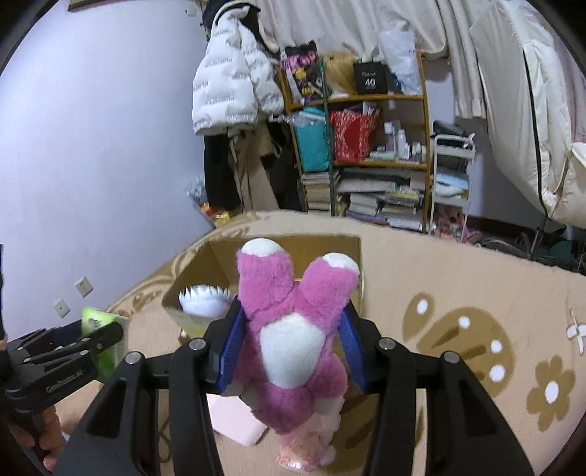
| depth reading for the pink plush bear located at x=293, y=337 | 9.5 centimetres |
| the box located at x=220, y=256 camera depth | 37.3 centimetres |
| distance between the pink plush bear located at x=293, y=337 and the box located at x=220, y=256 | 30.5 centimetres |
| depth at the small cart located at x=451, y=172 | 86.6 centimetres |
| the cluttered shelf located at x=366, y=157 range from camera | 101.8 centimetres |
